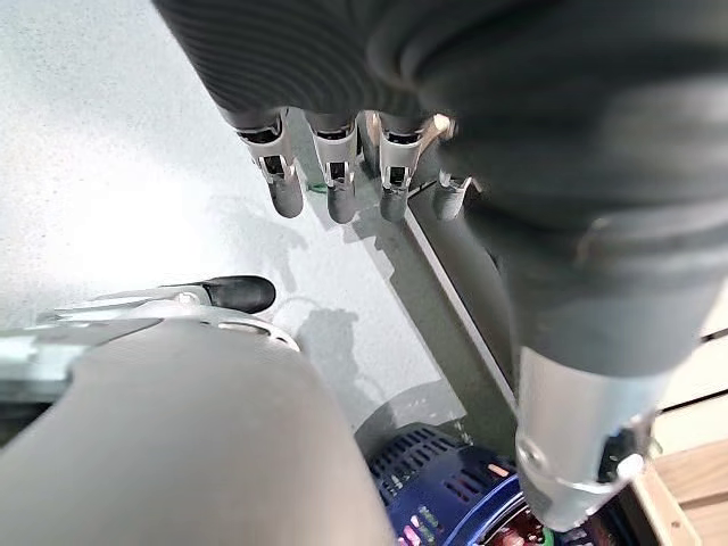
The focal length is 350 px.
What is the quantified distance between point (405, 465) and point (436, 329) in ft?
0.93

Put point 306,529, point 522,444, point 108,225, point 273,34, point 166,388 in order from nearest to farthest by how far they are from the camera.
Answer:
point 273,34, point 522,444, point 306,529, point 166,388, point 108,225

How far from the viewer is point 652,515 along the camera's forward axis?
352 mm

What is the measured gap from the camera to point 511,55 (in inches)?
1.78

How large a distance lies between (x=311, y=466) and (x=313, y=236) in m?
0.56

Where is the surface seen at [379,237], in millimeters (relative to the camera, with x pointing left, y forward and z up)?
(-20, 706, 114)

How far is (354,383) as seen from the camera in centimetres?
68.5

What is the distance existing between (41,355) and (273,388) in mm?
105

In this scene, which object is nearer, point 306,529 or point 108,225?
point 306,529

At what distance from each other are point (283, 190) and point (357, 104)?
0.298ft

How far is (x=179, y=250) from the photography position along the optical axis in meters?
0.59

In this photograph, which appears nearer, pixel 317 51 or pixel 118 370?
pixel 317 51

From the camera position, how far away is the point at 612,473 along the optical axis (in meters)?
0.07

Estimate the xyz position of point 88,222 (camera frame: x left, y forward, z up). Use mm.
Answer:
(437, 554, 112)

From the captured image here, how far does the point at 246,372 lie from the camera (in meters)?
0.17

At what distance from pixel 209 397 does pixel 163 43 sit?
0.71 m

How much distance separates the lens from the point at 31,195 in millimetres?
532

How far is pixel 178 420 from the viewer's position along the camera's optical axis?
117mm

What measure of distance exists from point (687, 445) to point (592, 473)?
0.53 metres

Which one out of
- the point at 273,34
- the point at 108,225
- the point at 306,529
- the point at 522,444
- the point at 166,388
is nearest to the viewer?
the point at 273,34

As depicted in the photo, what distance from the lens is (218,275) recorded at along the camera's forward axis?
60.7 centimetres

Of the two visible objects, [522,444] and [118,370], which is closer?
[522,444]

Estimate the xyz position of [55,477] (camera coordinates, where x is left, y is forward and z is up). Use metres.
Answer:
(0.074, 0.084, -0.043)
